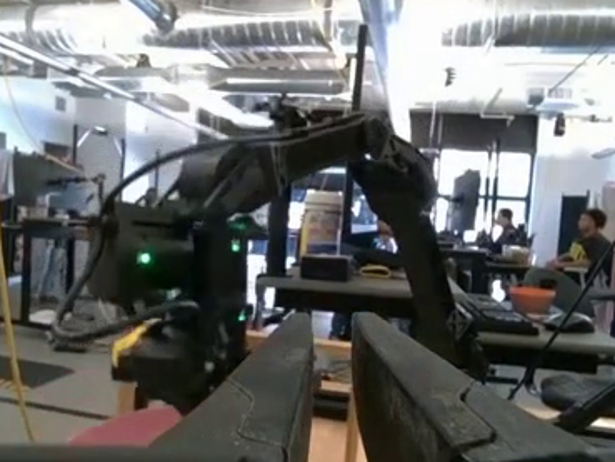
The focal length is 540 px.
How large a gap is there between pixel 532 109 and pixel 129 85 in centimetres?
356.9

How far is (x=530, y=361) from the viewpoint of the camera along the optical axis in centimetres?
108.9

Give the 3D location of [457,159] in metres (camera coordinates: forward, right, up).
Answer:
(4.942, 1.344, 0.641)

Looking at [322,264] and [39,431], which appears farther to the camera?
[39,431]

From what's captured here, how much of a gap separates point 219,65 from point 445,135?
83.82 inches

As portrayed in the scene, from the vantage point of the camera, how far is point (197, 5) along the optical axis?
4233 mm

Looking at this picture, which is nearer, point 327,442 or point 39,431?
point 327,442

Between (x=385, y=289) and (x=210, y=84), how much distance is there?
163.29 inches

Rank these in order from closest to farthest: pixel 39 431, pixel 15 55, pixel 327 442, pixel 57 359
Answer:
pixel 327 442 → pixel 39 431 → pixel 57 359 → pixel 15 55

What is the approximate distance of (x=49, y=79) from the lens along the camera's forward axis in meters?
4.689

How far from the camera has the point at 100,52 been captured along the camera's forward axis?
172.18 inches

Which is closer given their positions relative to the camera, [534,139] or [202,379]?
[202,379]

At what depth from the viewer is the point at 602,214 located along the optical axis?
445.4 cm

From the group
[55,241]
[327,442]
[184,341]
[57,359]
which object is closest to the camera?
[184,341]

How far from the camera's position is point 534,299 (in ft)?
4.723

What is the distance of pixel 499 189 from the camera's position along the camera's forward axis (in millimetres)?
4912

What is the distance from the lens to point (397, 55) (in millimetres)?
4167

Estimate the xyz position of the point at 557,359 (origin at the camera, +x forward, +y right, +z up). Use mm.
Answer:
(1090, 501, -258)

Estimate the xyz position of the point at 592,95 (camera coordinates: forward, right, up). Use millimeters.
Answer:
(4740, 2435, 1153)

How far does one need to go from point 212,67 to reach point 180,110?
0.495 metres

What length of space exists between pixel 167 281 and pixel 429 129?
4844mm

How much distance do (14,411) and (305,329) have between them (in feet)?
10.013

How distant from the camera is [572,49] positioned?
3942 mm
